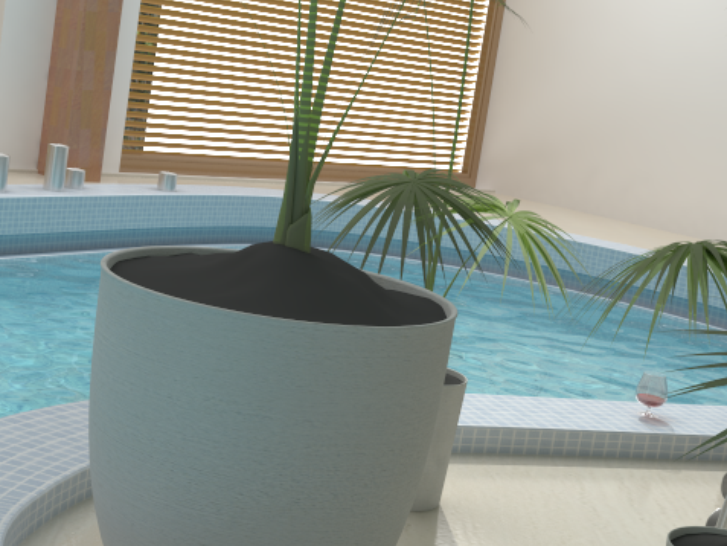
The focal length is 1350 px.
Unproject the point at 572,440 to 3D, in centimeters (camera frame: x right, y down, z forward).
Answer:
(62, 49, 405)

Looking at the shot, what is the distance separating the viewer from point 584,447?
4.07 m

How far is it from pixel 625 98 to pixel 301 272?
9.52m

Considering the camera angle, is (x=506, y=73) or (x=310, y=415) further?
(x=506, y=73)

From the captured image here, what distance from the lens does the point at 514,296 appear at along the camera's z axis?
27.6 ft

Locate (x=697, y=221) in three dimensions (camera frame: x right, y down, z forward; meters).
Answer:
(2.71, -0.42, 11.08)

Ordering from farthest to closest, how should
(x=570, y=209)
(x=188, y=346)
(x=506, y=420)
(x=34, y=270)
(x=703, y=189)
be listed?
(x=570, y=209) > (x=703, y=189) > (x=34, y=270) > (x=506, y=420) > (x=188, y=346)

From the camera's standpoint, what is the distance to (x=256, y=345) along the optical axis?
2181mm

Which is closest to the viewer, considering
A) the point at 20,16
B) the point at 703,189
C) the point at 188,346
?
the point at 188,346

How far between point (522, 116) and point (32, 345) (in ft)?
24.8

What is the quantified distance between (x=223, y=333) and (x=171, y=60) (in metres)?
8.03

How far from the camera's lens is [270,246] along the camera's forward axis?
8.07 feet

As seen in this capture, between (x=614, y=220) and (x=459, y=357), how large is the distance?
17.9 feet

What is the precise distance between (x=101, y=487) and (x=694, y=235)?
366 inches

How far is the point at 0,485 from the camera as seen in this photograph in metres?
2.83

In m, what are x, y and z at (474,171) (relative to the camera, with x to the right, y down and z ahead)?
(1.03, -0.94, 12.52)

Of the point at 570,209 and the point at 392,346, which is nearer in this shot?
the point at 392,346

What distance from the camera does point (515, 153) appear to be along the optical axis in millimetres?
12266

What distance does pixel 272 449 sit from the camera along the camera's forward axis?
2.22 m

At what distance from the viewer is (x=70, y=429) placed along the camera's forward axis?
129 inches

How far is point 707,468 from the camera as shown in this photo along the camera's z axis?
13.6 feet

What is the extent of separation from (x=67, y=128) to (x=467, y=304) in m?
2.79

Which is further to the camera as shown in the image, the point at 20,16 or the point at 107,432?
the point at 20,16
